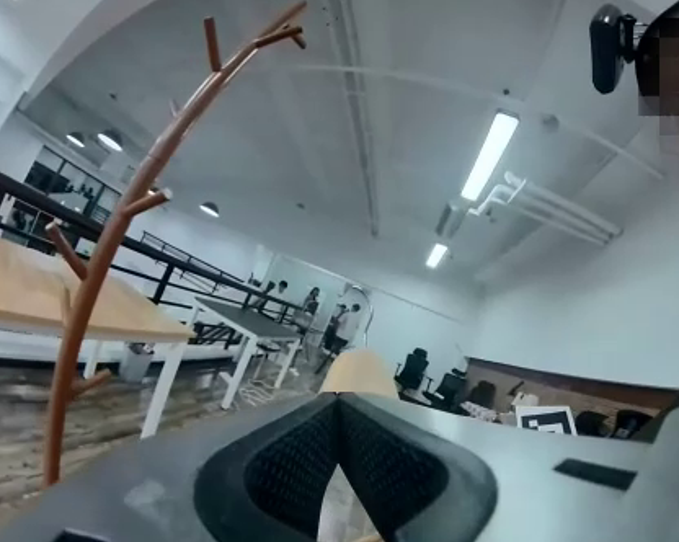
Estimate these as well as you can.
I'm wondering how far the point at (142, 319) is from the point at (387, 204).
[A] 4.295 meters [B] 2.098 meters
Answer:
[A] 4.295 meters
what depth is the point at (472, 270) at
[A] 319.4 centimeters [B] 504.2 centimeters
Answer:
[B] 504.2 centimeters
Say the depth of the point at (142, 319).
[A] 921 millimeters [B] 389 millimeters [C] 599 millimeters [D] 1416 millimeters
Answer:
[A] 921 millimeters
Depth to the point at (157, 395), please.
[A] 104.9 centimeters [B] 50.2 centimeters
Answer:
[A] 104.9 centimeters
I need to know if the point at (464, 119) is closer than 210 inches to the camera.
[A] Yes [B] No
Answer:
[A] Yes
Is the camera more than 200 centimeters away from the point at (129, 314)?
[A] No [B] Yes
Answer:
[A] No
